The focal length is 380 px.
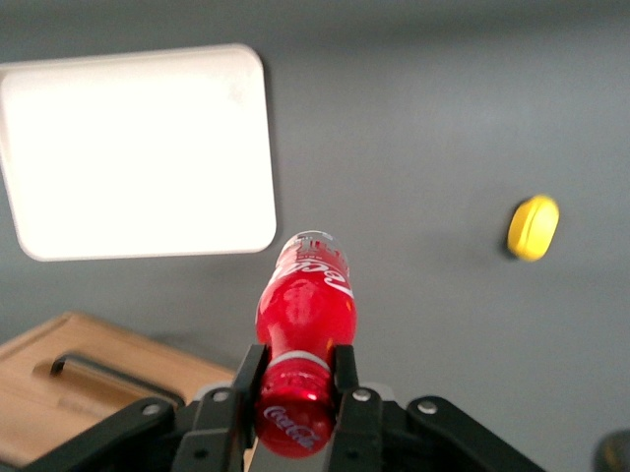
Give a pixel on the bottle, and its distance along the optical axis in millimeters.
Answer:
[307,300], 165 millimeters

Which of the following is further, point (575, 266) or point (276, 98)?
point (575, 266)

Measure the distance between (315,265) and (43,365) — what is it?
43.6 cm

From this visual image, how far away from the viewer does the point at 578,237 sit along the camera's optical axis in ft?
1.67

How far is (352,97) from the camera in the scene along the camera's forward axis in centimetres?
47.9

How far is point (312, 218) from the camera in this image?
1.696 feet

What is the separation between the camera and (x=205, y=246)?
0.53 metres

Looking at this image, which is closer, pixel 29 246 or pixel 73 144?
pixel 73 144

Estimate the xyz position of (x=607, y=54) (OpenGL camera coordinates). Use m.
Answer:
(0.352, 0.222, -0.459)

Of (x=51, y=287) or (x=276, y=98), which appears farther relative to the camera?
(x=51, y=287)

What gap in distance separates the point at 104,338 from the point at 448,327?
19.35 inches

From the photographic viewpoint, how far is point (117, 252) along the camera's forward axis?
53.6cm

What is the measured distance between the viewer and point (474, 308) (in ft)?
1.77

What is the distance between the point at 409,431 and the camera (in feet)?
0.32

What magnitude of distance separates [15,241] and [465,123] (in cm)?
64.3

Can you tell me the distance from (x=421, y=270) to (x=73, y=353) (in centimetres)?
47.0

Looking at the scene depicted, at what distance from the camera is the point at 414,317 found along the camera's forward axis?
545 mm

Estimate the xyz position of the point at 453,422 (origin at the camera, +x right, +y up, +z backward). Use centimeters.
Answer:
(3.3, -4.6, -9.4)
